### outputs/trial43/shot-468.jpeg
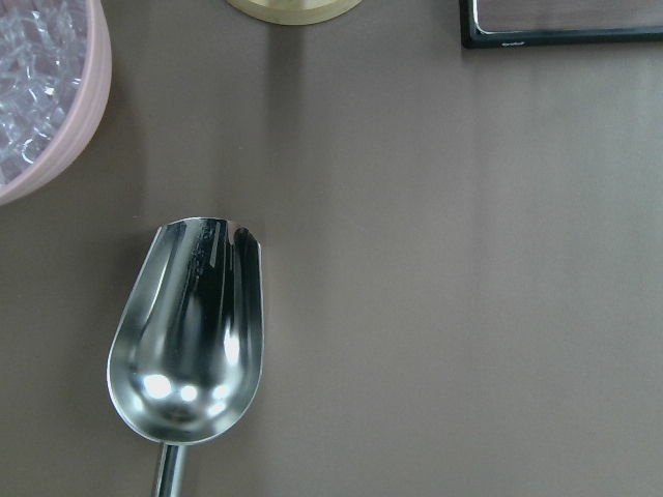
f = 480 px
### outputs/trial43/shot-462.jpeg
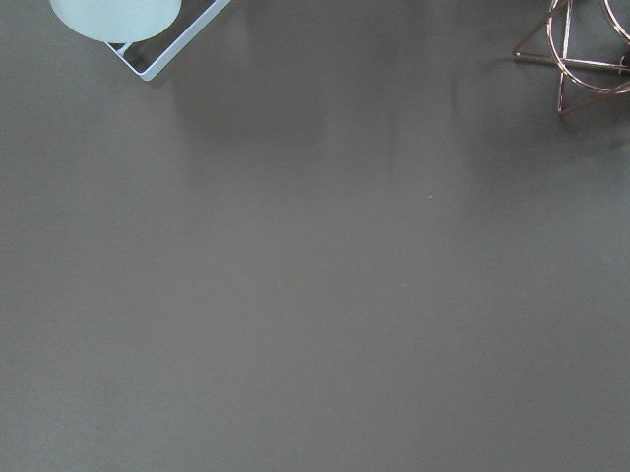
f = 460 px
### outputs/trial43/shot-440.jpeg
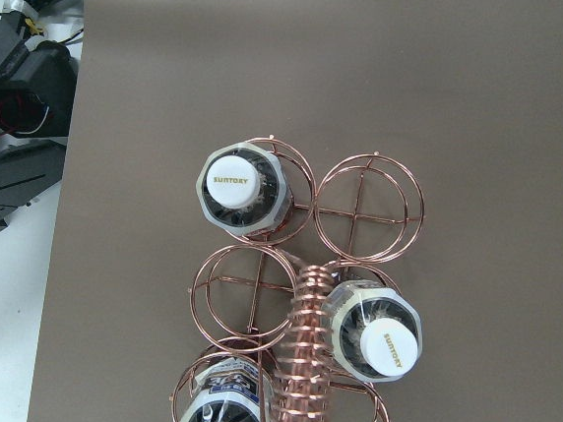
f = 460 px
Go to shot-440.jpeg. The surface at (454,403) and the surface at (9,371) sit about 54.1 centimeters from each other.
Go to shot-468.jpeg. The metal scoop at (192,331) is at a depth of 32.1 centimeters.
